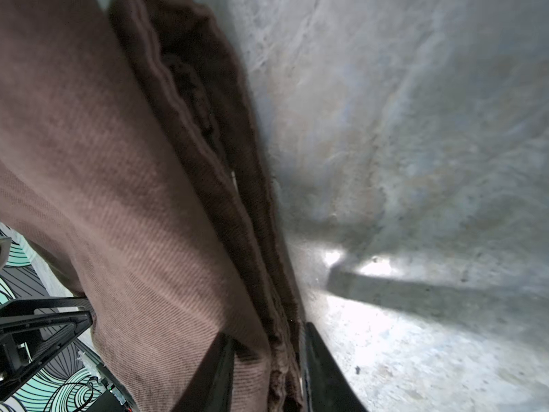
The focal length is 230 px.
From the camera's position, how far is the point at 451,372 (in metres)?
0.091

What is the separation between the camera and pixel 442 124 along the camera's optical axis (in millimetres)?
65

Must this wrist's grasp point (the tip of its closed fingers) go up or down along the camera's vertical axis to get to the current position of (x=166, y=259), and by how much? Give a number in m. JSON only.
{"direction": "up", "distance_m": 0.032}

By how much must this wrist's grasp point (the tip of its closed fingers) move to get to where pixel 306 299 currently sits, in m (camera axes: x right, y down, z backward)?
(0.021, -0.006, -0.020)

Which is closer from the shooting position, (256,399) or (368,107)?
(368,107)

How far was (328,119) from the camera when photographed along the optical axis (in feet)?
0.257

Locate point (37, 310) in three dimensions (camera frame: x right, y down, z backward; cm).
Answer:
(-27.7, 11.3, -25.9)

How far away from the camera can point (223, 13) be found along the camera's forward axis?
82 millimetres

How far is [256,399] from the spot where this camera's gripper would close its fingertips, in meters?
0.028

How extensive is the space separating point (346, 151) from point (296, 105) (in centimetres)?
2.3

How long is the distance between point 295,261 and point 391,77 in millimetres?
76

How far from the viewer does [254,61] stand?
0.083 meters

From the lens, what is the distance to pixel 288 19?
0.239 feet

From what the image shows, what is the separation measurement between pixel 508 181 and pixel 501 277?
0.092 ft

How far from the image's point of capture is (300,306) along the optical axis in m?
0.118

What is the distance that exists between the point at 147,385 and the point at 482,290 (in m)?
0.196

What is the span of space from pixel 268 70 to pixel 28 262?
0.825 meters

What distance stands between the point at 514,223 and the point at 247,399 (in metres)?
0.109

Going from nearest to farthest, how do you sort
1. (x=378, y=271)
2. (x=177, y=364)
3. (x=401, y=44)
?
1. (x=401, y=44)
2. (x=378, y=271)
3. (x=177, y=364)

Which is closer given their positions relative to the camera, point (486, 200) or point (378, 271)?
point (486, 200)

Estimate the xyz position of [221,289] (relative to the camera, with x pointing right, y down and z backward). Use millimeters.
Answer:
(-20, 29, -84)

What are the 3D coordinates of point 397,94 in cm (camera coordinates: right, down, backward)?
(3.5, -3.0, -6.7)

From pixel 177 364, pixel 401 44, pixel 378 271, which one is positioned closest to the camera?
pixel 401 44

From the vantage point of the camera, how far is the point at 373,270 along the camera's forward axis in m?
0.091

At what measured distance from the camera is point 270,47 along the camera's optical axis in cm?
7.9

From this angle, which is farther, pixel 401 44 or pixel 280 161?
pixel 280 161

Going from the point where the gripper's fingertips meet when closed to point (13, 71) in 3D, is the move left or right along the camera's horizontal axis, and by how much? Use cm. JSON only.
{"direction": "left", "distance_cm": 6.0}
